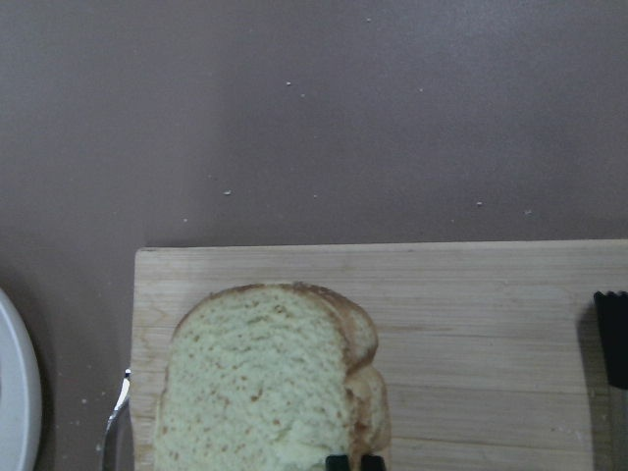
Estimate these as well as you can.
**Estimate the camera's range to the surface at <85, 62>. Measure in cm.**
Depth: 29 cm.

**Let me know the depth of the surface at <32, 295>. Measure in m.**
Approximately 0.27 m.

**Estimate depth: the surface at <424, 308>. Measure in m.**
It's 0.21 m away.

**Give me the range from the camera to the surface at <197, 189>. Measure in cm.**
Looks like 26 cm.

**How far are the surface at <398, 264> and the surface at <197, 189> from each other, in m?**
Roughly 0.12 m.

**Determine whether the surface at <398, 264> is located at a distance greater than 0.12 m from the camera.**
yes

